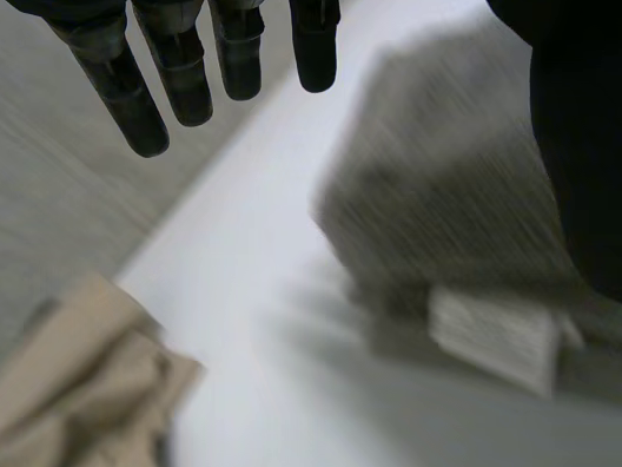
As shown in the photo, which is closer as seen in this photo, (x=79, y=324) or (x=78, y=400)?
(x=78, y=400)

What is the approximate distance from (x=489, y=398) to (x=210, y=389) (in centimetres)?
17.9

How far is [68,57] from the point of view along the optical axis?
1.937 feet

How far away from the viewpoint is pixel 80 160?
0.605 meters

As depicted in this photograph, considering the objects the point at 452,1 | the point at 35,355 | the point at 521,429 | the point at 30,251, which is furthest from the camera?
the point at 30,251

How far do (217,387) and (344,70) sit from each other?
0.404 m

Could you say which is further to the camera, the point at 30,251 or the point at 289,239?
the point at 30,251

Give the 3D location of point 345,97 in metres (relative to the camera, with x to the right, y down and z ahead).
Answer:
(0.036, -0.140, 0.482)

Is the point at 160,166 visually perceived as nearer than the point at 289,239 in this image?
No

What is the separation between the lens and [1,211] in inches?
22.18

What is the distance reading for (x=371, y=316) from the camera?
24.1cm

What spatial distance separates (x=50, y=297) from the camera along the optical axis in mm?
596

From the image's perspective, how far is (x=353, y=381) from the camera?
219mm

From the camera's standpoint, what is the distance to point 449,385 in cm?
19.0

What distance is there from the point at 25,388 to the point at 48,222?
12.71 inches

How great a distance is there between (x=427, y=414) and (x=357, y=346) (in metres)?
0.056

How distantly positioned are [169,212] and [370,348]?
50.8cm

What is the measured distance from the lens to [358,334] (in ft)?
0.782

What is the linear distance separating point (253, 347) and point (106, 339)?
0.128 metres

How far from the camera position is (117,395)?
291mm

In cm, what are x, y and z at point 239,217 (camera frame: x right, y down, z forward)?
(-6.9, -1.5, 45.7)

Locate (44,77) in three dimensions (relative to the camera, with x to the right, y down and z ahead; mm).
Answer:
(-325, -190, 578)

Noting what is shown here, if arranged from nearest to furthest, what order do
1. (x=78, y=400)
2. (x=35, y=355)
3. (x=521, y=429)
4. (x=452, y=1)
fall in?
(x=521, y=429) → (x=78, y=400) → (x=35, y=355) → (x=452, y=1)
